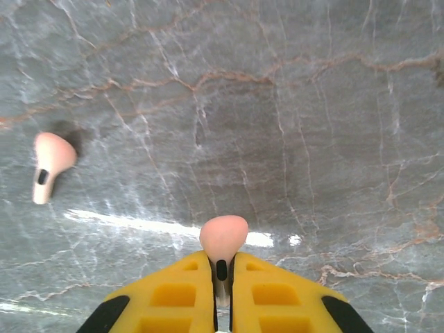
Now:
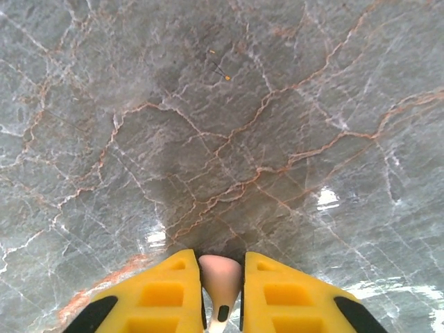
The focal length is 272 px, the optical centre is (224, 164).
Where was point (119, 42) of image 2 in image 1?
out of view
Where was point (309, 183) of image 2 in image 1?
[142, 107]
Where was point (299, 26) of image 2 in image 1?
out of view
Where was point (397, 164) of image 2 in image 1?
[204, 116]
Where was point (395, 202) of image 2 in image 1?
[197, 147]
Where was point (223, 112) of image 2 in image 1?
[98, 28]
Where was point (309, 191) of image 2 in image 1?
[140, 113]
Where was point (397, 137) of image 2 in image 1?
[207, 95]
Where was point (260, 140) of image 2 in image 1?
[117, 59]
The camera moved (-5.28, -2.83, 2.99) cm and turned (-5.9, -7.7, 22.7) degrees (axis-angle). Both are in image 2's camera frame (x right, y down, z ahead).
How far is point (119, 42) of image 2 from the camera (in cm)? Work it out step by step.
Match in image 1: out of view, so can't triangulate
Estimated depth: about 7.0 cm
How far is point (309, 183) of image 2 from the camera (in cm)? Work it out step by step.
Match in image 1: (142, 107)
Lens distortion: small
Corrected for the turn = (142, 107) rotated by (5.9, 7.7, -22.7) degrees = (158, 109)
Shift in x = 158 - 309 = -151 px
Pixels from centre = 158 - 224 = -66 px
Depth = (focal length * move right - pixels from centre * move ahead) / shift = (272 * (-5.28) - (-66) * 2.99) / (-151) = (-1436.16 - (-197.34)) / (-151) = -1238.82 / (-151) = 8.2 cm
